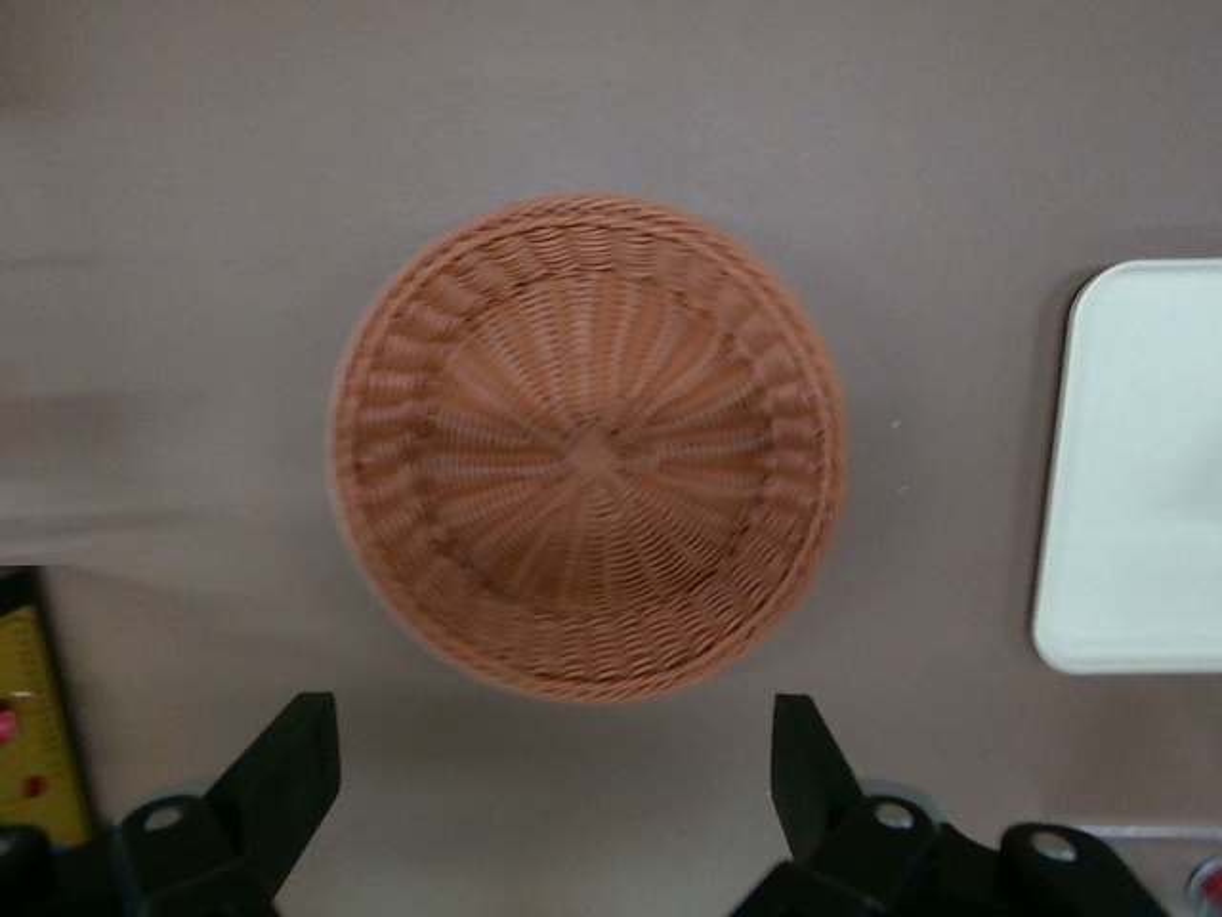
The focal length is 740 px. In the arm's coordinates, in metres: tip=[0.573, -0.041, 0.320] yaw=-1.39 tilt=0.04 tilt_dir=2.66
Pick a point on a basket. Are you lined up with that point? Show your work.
Basket: pixel (589, 449)
Where the gripper would land: (606, 455)
Offset right in the image ≈ -0.011 m
Offset up in the image ≈ 0.004 m
Image right, in the arm's axes = (cos(yaw), sin(yaw)) = (cos(-1.39), sin(-1.39)) = (0.180, -0.984)
Image up, in the arm's axes = (-sin(yaw), cos(yaw)) = (0.984, 0.180)
Move = offset right × image right + offset up × image up = -0.011 × (0.180, -0.984) + 0.004 × (0.984, 0.180) = (0.002, 0.012) m
Target = tip + move = (0.573, -0.041) + (0.002, 0.012) = (0.575, -0.029) m
Distance to move = √(0.002² + 0.012²) = 0.012 m
Lined up (within 0.02 m)? 0.012 < 0.02, so yes
